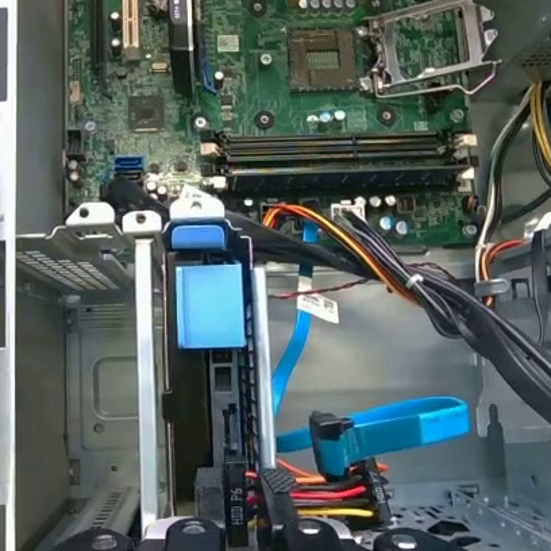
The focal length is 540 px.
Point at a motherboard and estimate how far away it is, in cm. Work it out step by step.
Pixel: (219, 72)
Opposite edges: (68, 101), (466, 101)
Apparent size = 466 - 68 = 398 px
Physical size ~ 24.1 cm
Depth = focal length * physical size / apparent size = 540 * 24.1 / 398 = 32.7 cm
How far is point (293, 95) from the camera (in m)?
0.326
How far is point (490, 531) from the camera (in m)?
0.250
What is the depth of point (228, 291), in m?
0.169
